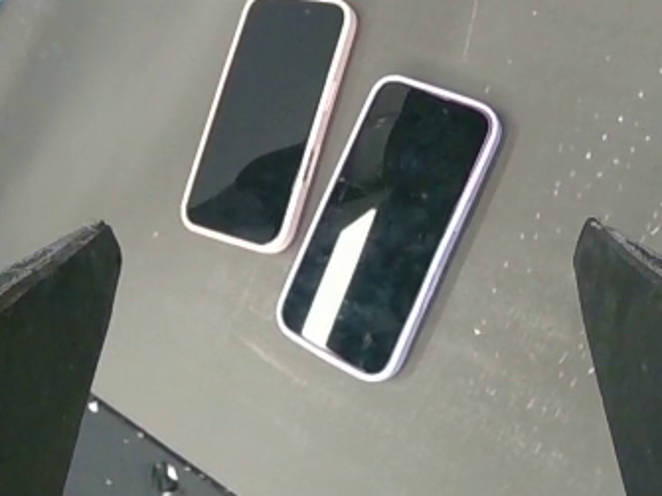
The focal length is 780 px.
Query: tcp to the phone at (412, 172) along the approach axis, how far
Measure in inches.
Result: 6.5in.
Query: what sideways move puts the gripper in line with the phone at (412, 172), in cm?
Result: About 2.9cm right.
